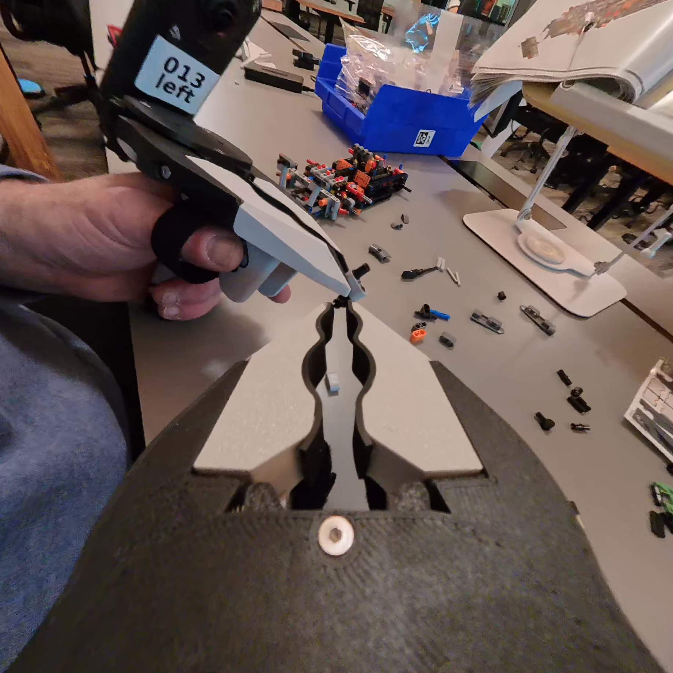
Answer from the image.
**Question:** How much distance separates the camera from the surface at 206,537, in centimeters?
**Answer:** 5.0 centimeters

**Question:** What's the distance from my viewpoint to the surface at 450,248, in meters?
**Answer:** 0.401 meters

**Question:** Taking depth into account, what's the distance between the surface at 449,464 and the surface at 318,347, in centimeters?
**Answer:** 5.4 centimeters

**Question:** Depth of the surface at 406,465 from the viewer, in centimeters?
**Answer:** 6.5 centimeters

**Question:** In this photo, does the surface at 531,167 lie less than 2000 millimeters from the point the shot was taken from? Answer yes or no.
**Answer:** no

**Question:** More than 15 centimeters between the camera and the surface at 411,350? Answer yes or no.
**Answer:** no

